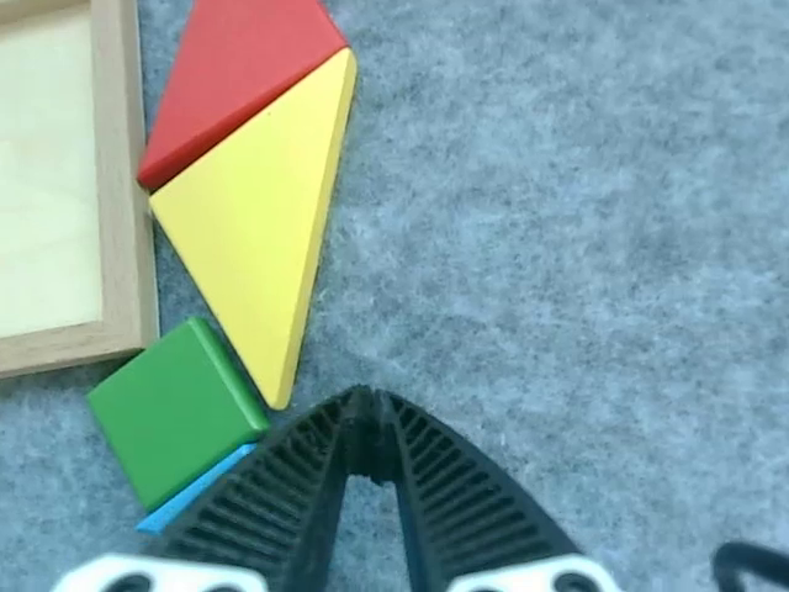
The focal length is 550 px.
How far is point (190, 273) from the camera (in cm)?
14.4
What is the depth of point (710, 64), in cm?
14.3
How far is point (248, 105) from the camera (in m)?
0.149
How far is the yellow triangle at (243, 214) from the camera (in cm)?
15.3
